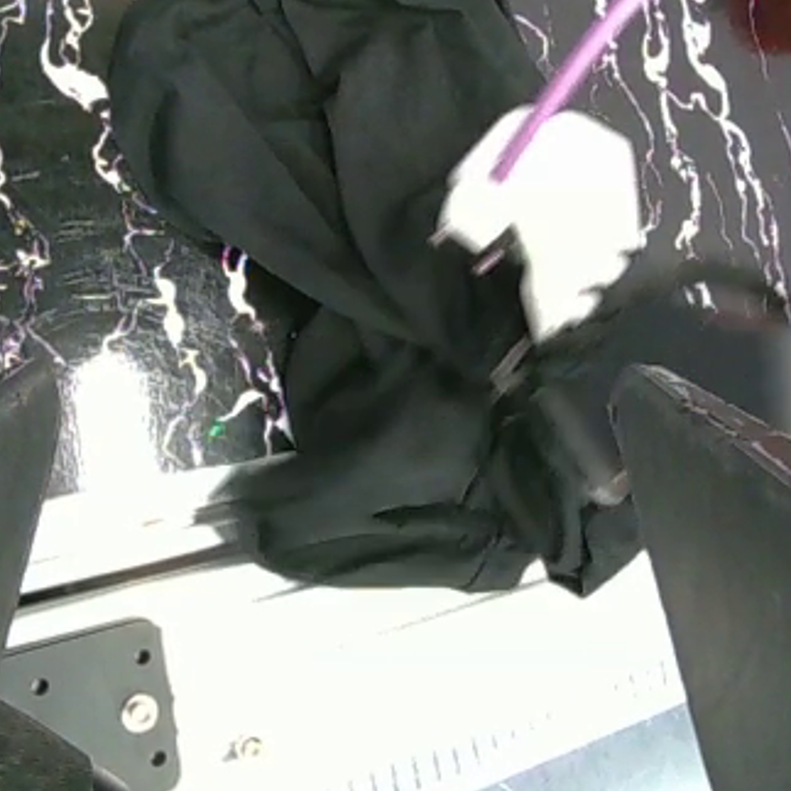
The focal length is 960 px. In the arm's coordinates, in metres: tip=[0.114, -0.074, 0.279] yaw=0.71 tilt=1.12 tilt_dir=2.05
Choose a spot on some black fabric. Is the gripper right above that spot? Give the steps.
Black fabric: pixel (307, 82)
Going straight down, the gripper lands at: (58, 433)
Gap right in the picture ≈ 0.097 m
Gap up in the picture ≈ 0.162 m
Picture right, in the arm's axes = (cos(yaw), sin(yaw)) = (cos(0.71), sin(0.71)) = (0.758, 0.652)
Picture up, in the arm's axes = (-sin(yaw), cos(yaw)) = (-0.652, 0.758)
Move = gap right · picture right + gap up · picture up = 0.097 · (0.758, 0.652) + 0.162 · (-0.652, 0.758) = (-0.032, 0.186) m
New position = tip + move = (0.114, -0.074) + (-0.032, 0.186) = (0.082, 0.112) m
Distance to move = √((-0.032)² + 0.186²) = 0.189 m
Lined up (within 0.02 m)? 0.189 ≥ 0.02, so no
